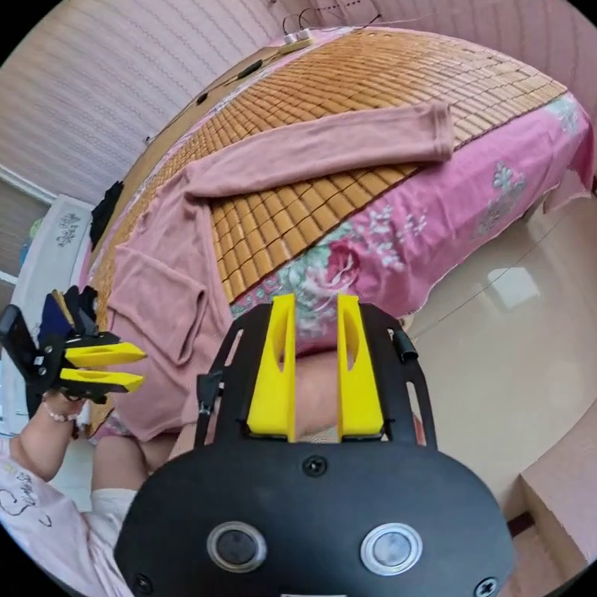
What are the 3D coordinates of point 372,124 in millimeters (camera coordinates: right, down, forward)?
(104, -258, 247)

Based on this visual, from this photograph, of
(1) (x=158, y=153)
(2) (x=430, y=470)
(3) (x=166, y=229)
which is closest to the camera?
(2) (x=430, y=470)

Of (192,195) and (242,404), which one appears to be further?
(192,195)

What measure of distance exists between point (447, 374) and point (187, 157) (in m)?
1.12

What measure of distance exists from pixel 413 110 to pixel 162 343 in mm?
548

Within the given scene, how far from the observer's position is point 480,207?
0.20 m

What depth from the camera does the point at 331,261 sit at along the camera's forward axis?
0.806ft

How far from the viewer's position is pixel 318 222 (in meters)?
0.26

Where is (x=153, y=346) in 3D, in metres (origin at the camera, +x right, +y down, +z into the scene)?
(-0.278, 0.091, 0.361)

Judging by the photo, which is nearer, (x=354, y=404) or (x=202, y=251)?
(x=354, y=404)

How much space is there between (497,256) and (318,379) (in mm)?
755

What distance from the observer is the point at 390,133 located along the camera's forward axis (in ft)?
0.75

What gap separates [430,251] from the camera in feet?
0.76

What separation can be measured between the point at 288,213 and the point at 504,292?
73.9cm

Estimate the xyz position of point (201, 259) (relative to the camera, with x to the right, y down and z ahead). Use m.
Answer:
(-0.160, -0.063, 0.337)

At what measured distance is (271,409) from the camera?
0.06 metres

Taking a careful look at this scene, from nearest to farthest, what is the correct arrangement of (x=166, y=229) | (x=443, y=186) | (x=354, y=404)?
(x=354, y=404) → (x=443, y=186) → (x=166, y=229)

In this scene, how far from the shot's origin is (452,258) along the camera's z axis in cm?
28.5

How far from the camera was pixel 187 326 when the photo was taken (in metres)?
0.31

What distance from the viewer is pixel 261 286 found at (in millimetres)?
282

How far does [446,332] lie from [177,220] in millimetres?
815

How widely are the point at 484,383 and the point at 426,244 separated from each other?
0.60 meters

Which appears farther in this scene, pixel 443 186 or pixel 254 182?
pixel 254 182
